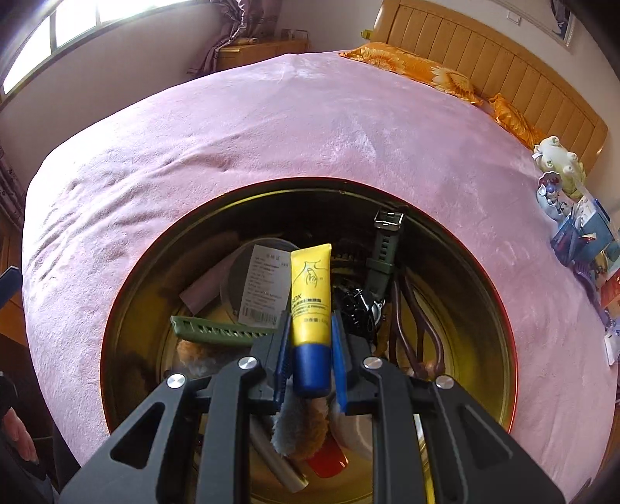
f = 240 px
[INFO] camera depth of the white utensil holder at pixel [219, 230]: not in this picture
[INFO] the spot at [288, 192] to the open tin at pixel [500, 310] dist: 19.0 cm
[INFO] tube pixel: [311, 295]
